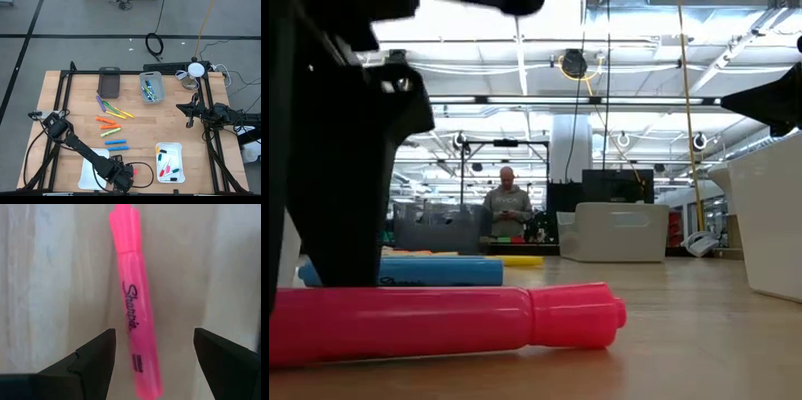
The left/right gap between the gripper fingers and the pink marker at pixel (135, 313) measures 11 mm to the left.
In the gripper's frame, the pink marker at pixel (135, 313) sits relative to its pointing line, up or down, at 15 mm up.
